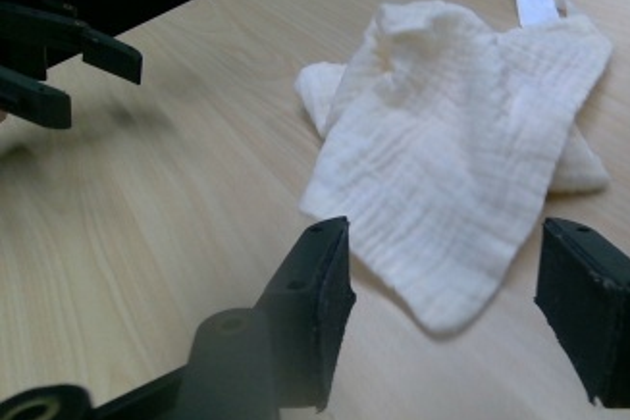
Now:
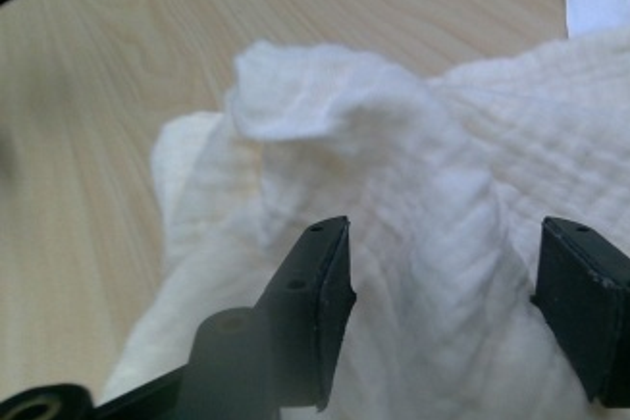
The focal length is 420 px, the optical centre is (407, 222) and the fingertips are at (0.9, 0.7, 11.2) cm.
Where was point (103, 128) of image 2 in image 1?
[232, 93]
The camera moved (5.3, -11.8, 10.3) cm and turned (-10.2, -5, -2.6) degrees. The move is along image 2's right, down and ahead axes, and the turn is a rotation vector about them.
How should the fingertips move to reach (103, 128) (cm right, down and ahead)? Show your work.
Match in image 1: (232, 93)
Lens distortion: small
Without the rotation = (232, 93) rotated by (10.2, 5, 2.6) degrees = (270, 4)
Shift in x = 270 - 103 = 167 px
Pixels from centre = 270 - 407 = -137 px
Depth = (focal length * move right - pixels from centre * move ahead) / shift = (420 * 5.3 - (-137) * 10.3) / 167 = (2226 - (-1411.1)) / 167 = 3637.1 / 167 = 21.8 cm
Right of the camera ~ -16.0 cm
Down from the camera ~ -5.0 cm
Offset = (right, down, depth) - fingertips = (-16.0, -5.0, 21.8) - (0.9, 0.7, 11.2) = (-16.9, -5.7, 10.6) cm
If I closed now, would that point be between the fingertips? no
